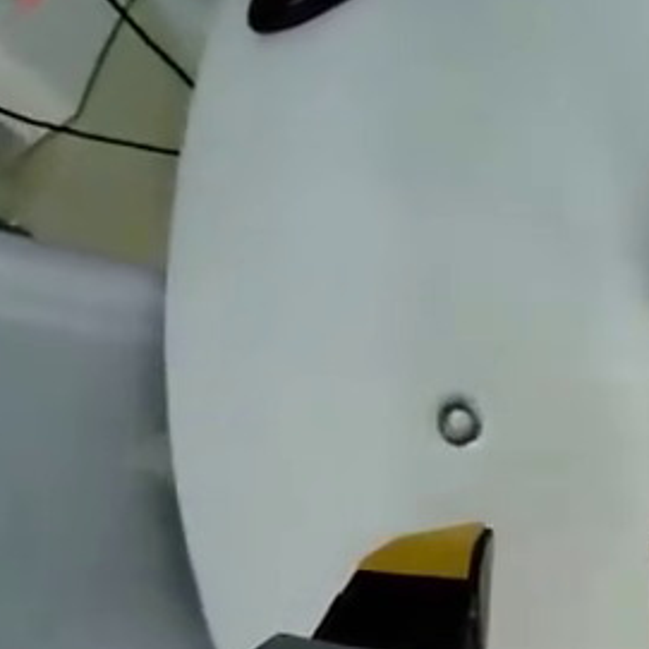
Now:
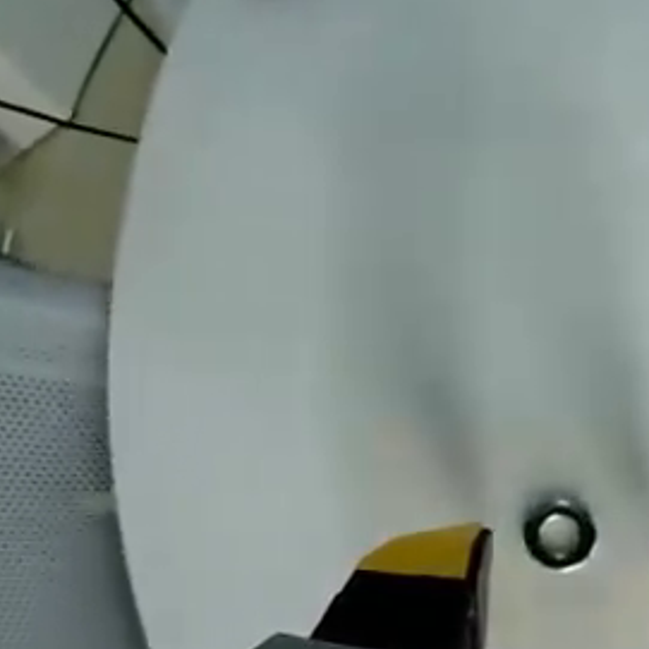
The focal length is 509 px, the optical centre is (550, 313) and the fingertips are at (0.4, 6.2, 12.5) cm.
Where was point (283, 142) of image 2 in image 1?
[289, 172]
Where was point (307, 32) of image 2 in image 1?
[304, 82]
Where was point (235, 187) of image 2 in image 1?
[256, 208]
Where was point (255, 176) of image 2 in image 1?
[269, 199]
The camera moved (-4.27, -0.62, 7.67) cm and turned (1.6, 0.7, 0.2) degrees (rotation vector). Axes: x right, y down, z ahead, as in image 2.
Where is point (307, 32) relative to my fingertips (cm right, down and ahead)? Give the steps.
In image 1: (304, 82)
Lens distortion: too large to triangulate
Estimated depth ≈ 18.0 cm
Right of the camera ≈ -10.6 cm
Down from the camera ≈ -12.3 cm
From the fingertips = (right, down, depth) - fingertips = (-10.6, -12.3, 18.0) - (0.4, 6.2, 12.5) = (-11.0, -18.5, 5.5) cm
Between the fingers? no
